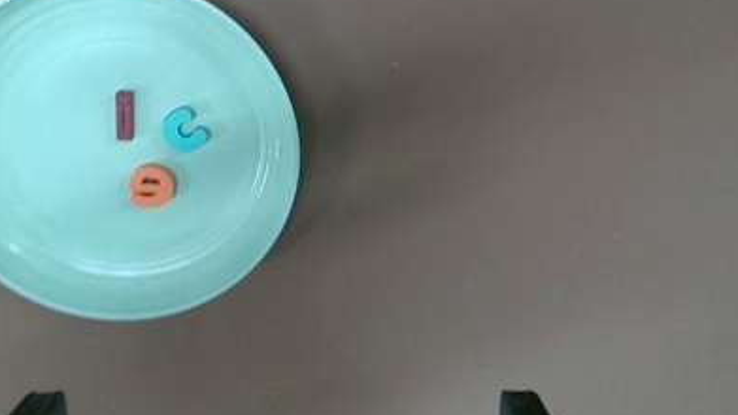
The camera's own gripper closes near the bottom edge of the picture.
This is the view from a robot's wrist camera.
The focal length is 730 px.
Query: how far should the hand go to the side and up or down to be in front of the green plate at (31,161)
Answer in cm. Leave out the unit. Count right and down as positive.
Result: (-15.8, -2.4)
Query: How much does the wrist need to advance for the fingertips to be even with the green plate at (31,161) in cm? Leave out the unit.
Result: 24.5
